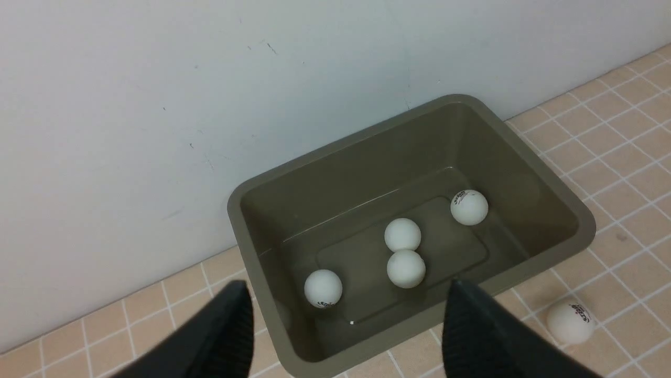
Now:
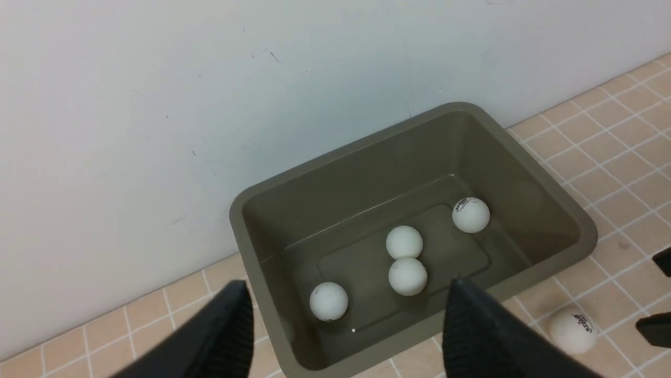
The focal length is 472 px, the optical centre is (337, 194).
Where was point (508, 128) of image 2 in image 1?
[507, 120]
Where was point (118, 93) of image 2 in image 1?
[114, 85]
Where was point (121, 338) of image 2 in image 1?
[119, 331]
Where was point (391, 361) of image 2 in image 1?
[389, 353]
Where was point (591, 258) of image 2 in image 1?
[589, 250]
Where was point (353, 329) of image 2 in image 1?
[351, 322]
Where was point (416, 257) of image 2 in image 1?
[414, 250]
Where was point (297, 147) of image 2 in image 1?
[295, 139]
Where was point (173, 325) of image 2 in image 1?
[172, 320]
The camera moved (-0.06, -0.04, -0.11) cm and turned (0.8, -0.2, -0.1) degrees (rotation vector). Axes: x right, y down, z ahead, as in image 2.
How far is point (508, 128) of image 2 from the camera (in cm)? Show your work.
In image 1: (507, 120)
Lens distortion: small
Corrected for the turn = (507, 120) rotated by (-0.8, 0.2, 0.1) degrees = (509, 127)
Shift in x = 509 − 508 = 1 px, too small to triangulate
Depth by eye ≈ 64.6 cm
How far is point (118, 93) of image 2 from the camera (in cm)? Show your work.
In image 1: (114, 85)
Lens distortion: small
Corrected for the turn = (114, 85) rotated by (-0.8, 0.2, 0.1) degrees = (117, 92)
Shift in x = 117 − 118 = -1 px, too small to triangulate
Depth by eye ≈ 36.9 cm
